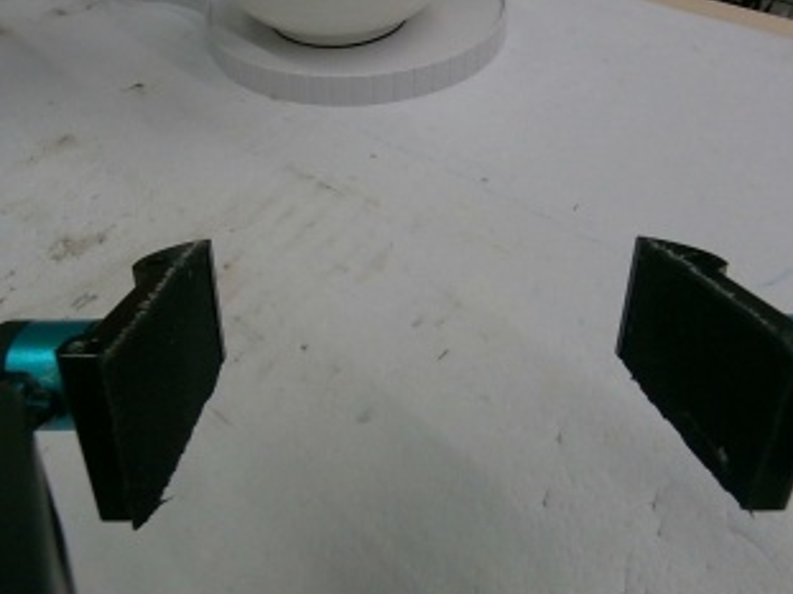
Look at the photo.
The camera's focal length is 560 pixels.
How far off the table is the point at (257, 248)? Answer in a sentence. Its height is 0.0 centimeters.
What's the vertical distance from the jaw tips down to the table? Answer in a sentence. The drop is 5.5 centimeters.
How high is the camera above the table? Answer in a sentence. It's 14.7 centimeters up.
